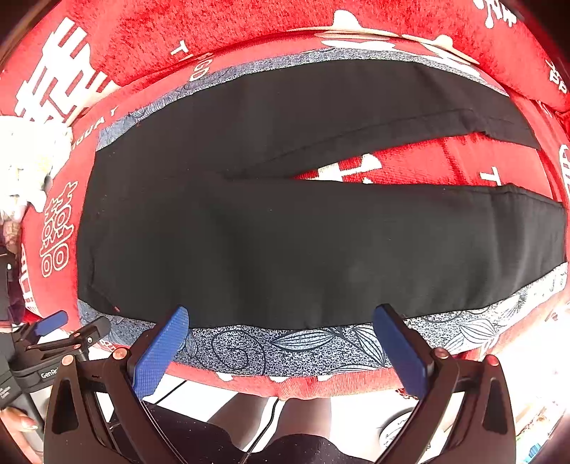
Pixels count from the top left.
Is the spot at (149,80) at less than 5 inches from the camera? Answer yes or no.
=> No.
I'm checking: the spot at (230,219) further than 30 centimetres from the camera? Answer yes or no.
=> No.
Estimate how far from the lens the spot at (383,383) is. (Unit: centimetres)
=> 18.2
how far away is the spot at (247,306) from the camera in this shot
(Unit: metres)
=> 0.180
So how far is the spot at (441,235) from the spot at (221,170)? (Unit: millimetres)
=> 215
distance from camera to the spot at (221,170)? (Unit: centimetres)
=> 21.1
